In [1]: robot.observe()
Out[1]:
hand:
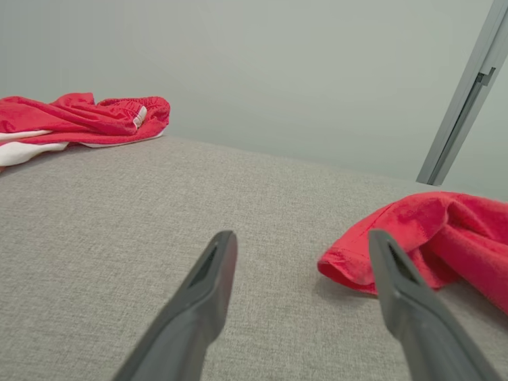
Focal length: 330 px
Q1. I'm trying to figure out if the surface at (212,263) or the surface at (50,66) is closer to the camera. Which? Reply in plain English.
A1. In the depth comparison of the surface at (212,263) and the surface at (50,66), the closer one is the surface at (212,263).

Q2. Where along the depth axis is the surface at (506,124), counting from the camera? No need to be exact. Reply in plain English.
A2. The estimated depth of the surface at (506,124) from the camera is 620 millimeters.

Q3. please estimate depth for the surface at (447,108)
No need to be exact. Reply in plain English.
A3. The distance from the camera to the surface at (447,108) is 625 millimeters.

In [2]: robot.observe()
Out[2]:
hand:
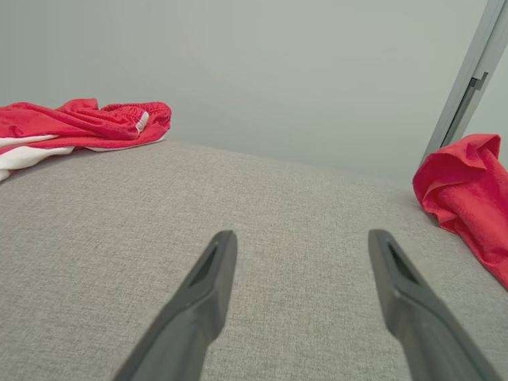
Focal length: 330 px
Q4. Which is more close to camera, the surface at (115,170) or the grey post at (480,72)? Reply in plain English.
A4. Of the surface at (115,170) and the grey post at (480,72), the camera is closer to the surface at (115,170).

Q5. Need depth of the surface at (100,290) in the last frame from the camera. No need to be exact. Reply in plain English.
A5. The camera sees the surface at (100,290) in the last frame at a depth of 220 millimeters.

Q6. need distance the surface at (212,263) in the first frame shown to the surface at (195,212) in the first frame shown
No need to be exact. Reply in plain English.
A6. In the real scene, the surface at (212,263) in the first frame shown and the surface at (195,212) in the first frame shown are separated by 197 millimeters, point to point.

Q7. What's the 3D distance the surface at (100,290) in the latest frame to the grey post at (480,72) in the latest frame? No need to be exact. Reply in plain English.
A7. The vector from the surface at (100,290) in the latest frame to the grey post at (480,72) in the latest frame has a length of 722 millimeters.

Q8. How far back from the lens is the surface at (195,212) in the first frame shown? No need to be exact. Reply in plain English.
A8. From where the picture was taken, the surface at (195,212) in the first frame shown is about 284 millimeters away.

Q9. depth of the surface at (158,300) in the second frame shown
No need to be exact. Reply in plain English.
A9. The range from the camera to the surface at (158,300) in the second frame shown is 215 millimeters.

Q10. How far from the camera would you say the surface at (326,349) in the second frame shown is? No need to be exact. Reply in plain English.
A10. Measured from the camera, the surface at (326,349) in the second frame shown is 190 millimeters away.

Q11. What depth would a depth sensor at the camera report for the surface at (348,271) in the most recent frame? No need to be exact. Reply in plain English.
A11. Seen from the camera, the surface at (348,271) in the most recent frame lies at a depth of 248 millimeters.

